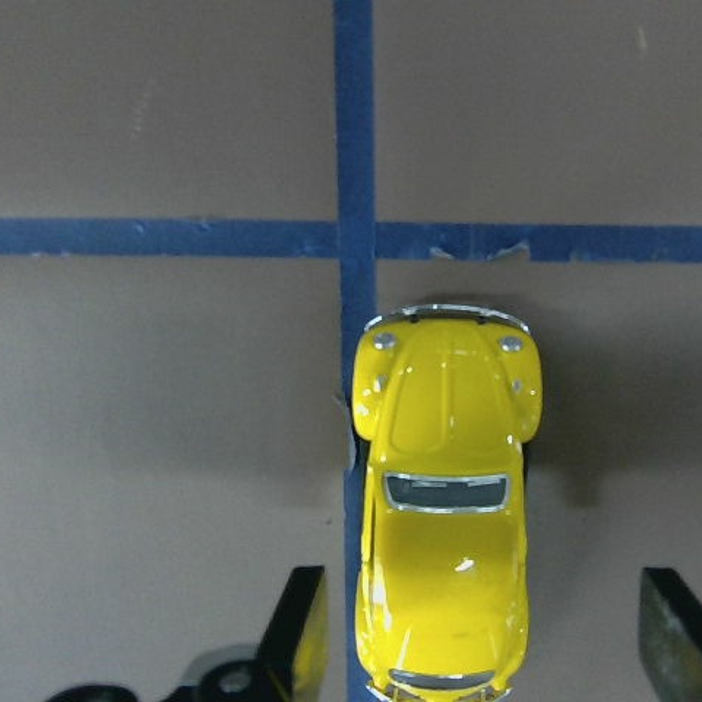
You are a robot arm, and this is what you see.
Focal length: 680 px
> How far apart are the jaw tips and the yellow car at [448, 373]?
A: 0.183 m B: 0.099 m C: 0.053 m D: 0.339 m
C: 0.053 m
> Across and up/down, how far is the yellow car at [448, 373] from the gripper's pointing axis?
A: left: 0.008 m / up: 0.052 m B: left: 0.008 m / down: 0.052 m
A: left: 0.008 m / up: 0.052 m
